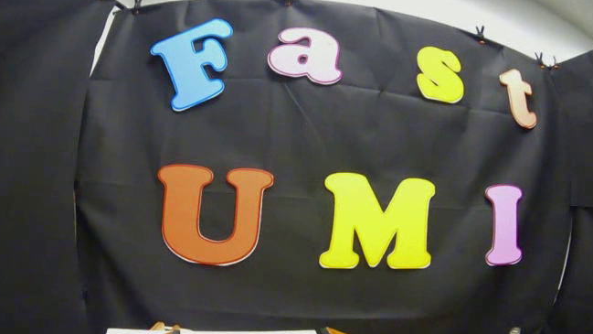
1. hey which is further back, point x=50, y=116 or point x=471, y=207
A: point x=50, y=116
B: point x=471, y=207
B: point x=471, y=207
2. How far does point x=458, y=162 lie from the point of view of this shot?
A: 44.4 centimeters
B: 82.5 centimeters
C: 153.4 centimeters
B: 82.5 centimeters
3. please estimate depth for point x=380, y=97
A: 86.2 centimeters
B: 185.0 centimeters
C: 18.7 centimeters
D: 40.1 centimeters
A: 86.2 centimeters
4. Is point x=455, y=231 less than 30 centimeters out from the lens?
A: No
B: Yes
A: No
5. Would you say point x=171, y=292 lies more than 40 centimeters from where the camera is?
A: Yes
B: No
A: Yes
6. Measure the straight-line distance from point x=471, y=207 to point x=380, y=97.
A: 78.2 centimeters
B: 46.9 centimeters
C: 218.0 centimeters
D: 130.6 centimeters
B: 46.9 centimeters
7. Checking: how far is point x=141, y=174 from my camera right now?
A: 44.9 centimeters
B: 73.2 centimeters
B: 73.2 centimeters
